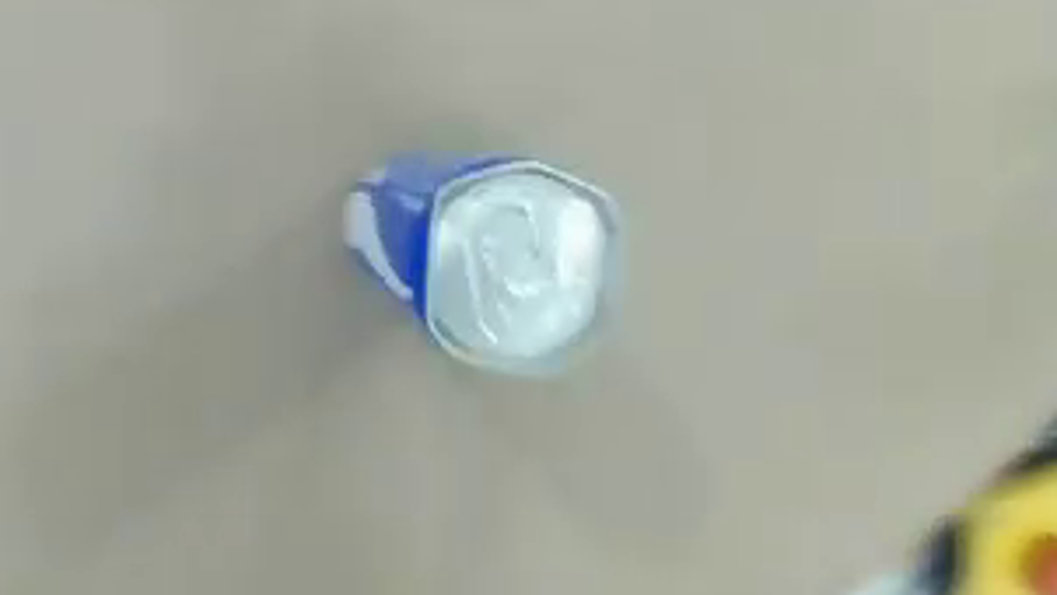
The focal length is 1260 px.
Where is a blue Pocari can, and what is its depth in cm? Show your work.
Location: (498, 246)
Endpoints: (476, 364), (483, 158)
Size in the image = √((483 − 476)² + (364 − 158)²) = 206 px
Real size ≈ 4.9 cm
Distance = focal length × real size / size in the image = 1260 × 4.9 / 206 = 30.0 cm
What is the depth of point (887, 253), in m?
0.458
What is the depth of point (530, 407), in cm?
44.3
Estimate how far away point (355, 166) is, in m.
0.418
